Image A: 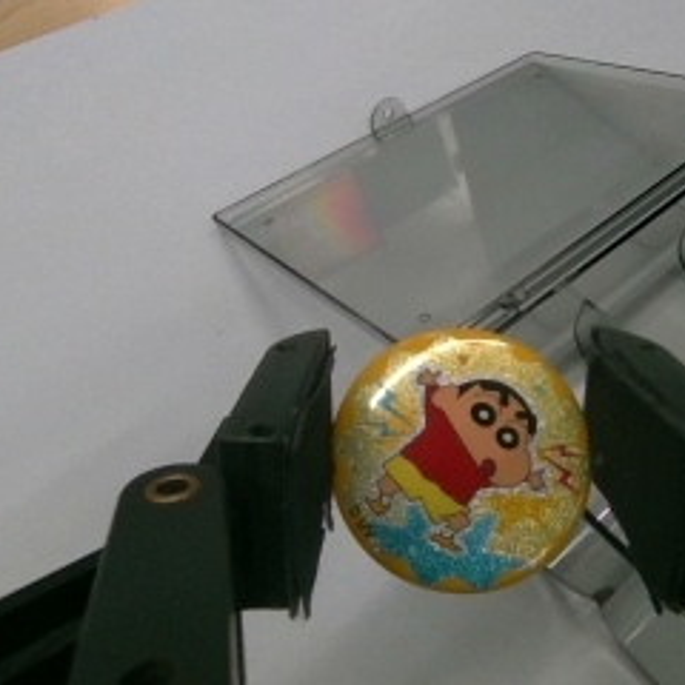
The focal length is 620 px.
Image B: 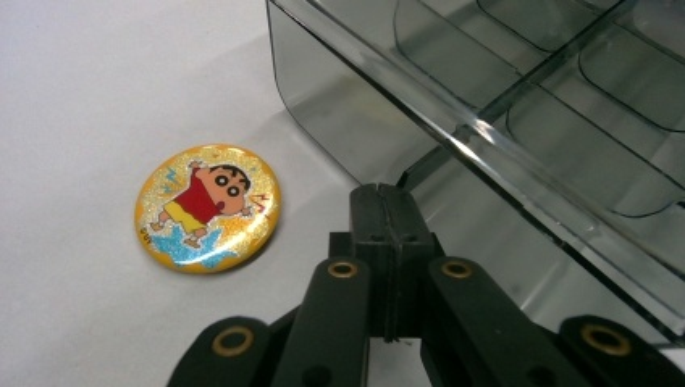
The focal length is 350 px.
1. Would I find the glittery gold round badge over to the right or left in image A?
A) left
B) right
B)
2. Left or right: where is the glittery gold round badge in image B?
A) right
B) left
B)
